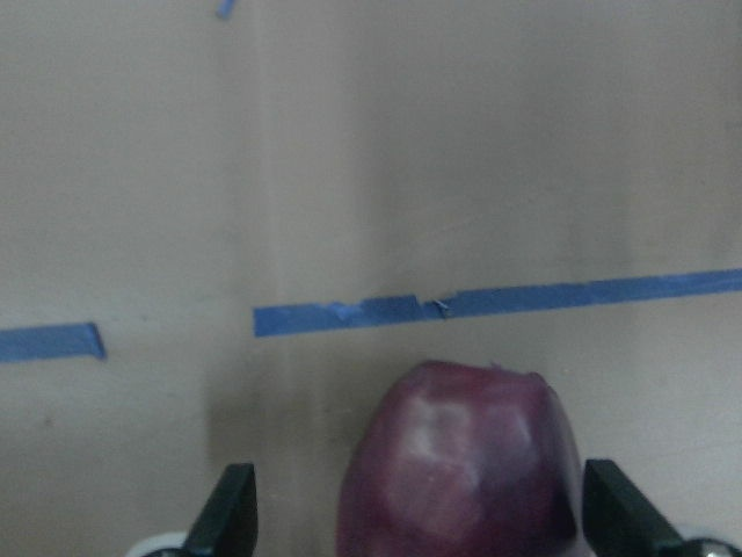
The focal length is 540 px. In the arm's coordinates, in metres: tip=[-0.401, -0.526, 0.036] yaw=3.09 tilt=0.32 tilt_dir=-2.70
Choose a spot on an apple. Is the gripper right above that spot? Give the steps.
Apple: pixel (464, 464)
Where the gripper would land: (415, 473)
Offset right in the picture ≈ 0.012 m
Offset up in the picture ≈ 0.005 m
Picture right, in the arm's axes = (cos(yaw), sin(yaw)) = (cos(3.09), sin(3.09)) = (-0.999, 0.052)
Picture up, in the arm's axes = (-sin(yaw), cos(yaw)) = (-0.052, -0.999)
Move = offset right × picture right + offset up × picture up = 0.012 × (-0.999, 0.052) + 0.005 × (-0.052, -0.999) = (-0.012, -0.004) m
New position = tip + move = (-0.401, -0.526) + (-0.012, -0.004) = (-0.413, -0.530) m
Distance to move = √((-0.012)² + (-0.004)²) = 0.013 m
Lined up (within 0.02 m)? 0.013 < 0.02, so yes
